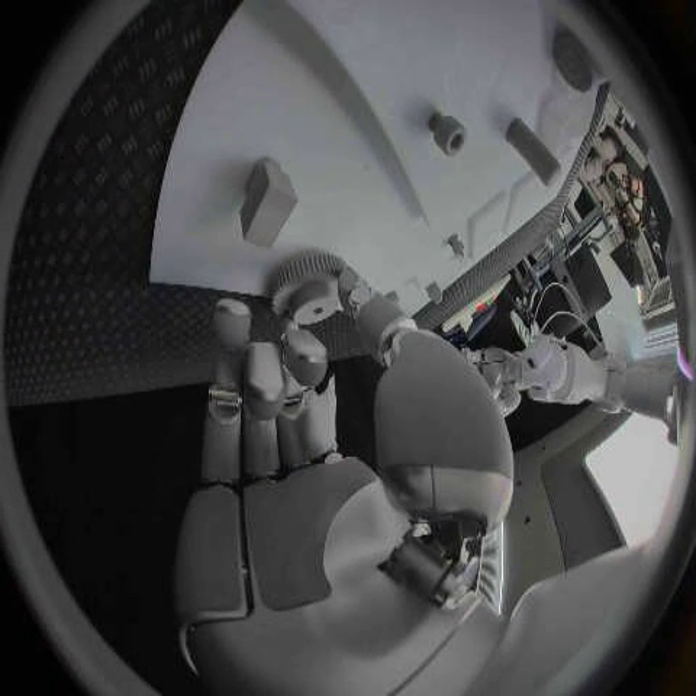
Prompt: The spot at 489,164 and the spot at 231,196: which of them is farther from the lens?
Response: The spot at 489,164.

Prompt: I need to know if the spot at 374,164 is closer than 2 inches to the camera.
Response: No.

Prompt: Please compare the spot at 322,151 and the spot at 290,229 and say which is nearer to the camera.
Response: The spot at 322,151.

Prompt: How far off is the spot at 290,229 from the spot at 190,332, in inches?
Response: 4.0 inches.

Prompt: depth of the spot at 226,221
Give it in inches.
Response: 3.0 inches.

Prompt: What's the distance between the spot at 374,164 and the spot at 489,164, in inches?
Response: 3.9 inches.

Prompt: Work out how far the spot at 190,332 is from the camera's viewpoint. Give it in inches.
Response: 4.9 inches.

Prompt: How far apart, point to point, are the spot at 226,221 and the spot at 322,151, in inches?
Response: 2.0 inches.

